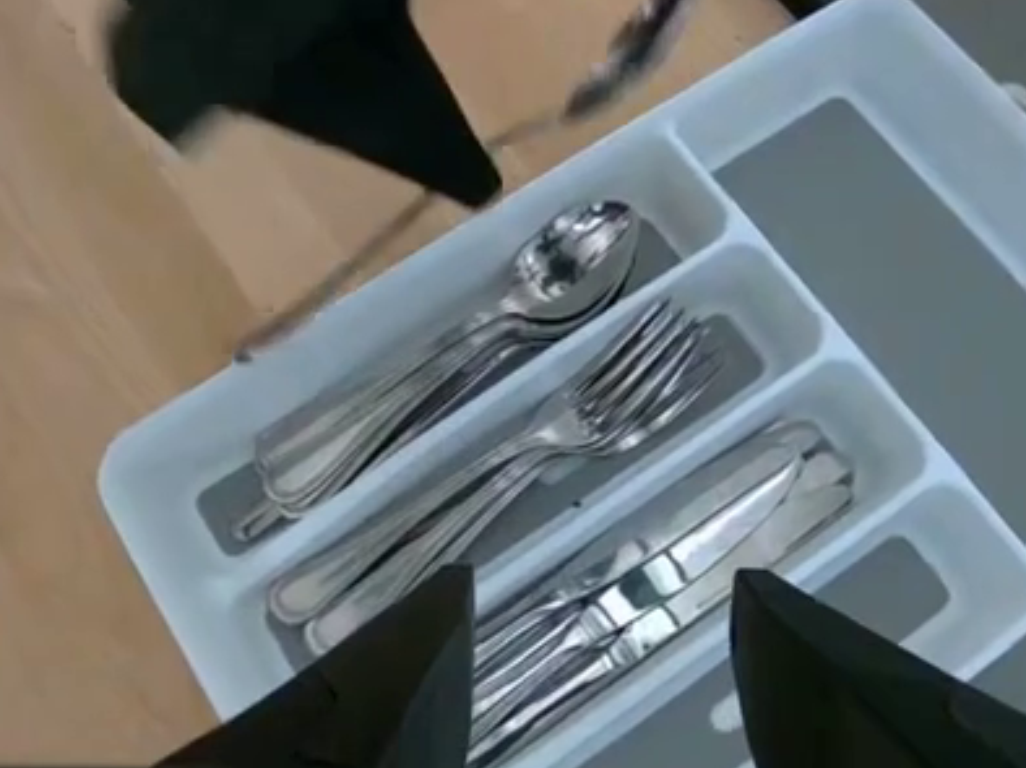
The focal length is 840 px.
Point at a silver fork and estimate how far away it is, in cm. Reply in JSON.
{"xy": [631, 407], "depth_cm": 33.7}
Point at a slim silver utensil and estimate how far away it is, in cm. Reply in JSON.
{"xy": [641, 42], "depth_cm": 40.8}
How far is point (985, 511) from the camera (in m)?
0.299
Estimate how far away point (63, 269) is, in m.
0.376
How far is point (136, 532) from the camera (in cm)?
29.9
